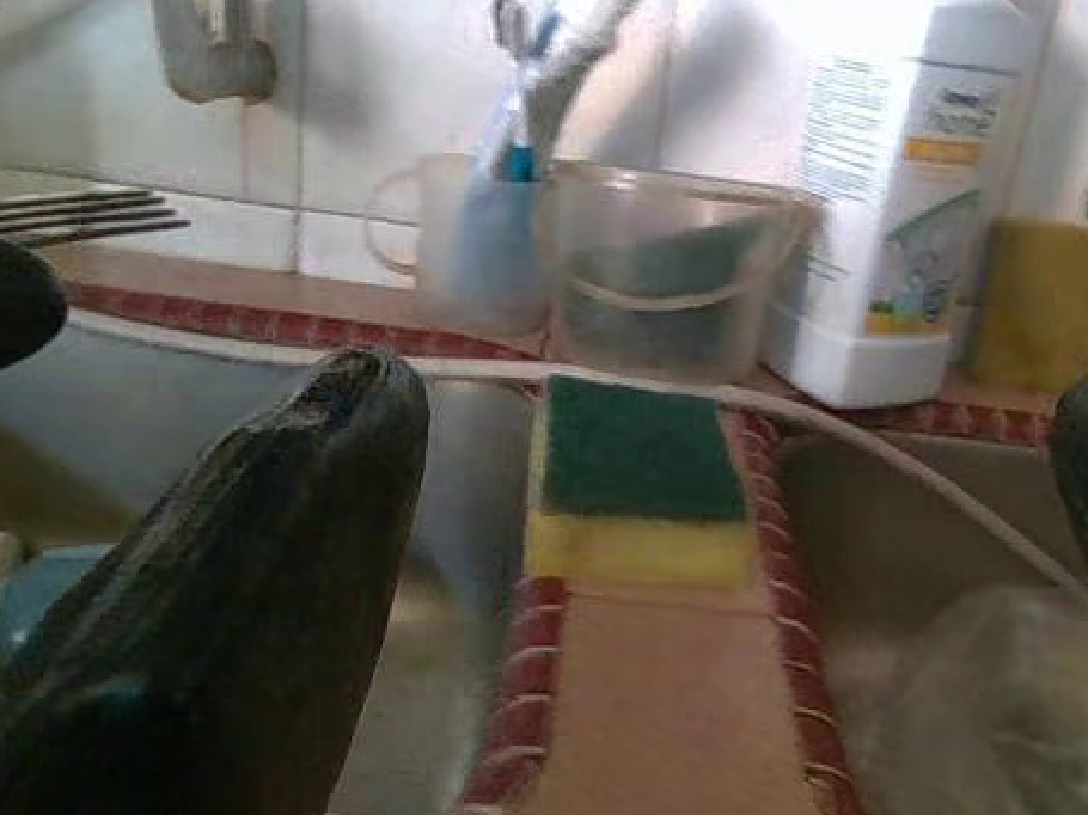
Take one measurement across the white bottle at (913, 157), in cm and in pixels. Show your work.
Real size ≈ 8.3 cm
Endpoints: (805, 128), (983, 176)
Size in the image = sqrt((983 - 805)^2 + (176 - 128)^2) = 184 px
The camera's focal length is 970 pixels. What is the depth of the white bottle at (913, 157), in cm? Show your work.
Depth = focal length * real size / size in the image = 970 * 8.3 / 184 = 43.8 cm
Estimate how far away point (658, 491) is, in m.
0.303
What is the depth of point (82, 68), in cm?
49.8
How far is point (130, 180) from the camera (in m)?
0.517
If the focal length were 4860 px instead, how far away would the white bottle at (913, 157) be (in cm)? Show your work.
Depth = focal length * real size / size in the image = 4860 * 8.3 / 184 = 219.2 cm
